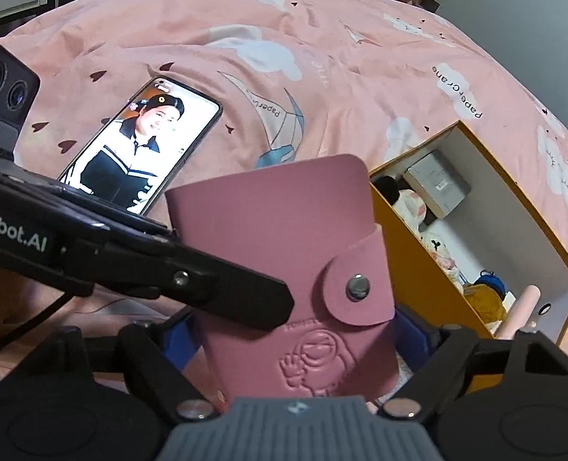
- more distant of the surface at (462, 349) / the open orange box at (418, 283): the open orange box at (418, 283)
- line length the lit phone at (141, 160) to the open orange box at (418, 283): 27.7 cm
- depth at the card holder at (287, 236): 11.8 cm
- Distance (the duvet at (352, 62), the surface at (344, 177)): 50.5 cm
